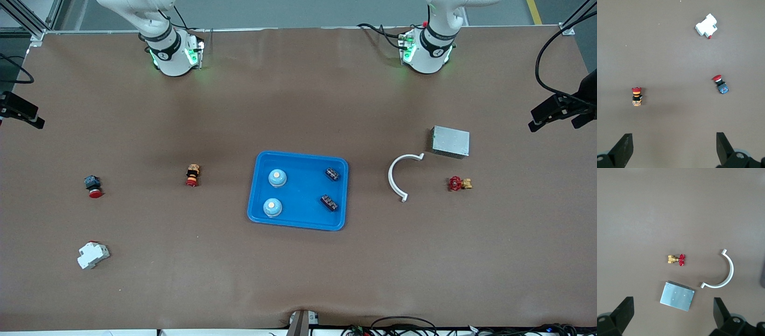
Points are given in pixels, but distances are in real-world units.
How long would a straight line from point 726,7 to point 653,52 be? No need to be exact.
36 cm.
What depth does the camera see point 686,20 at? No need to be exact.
59 cm.
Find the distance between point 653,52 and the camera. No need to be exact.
61 cm.
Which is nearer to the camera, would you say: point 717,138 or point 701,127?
Point 717,138.
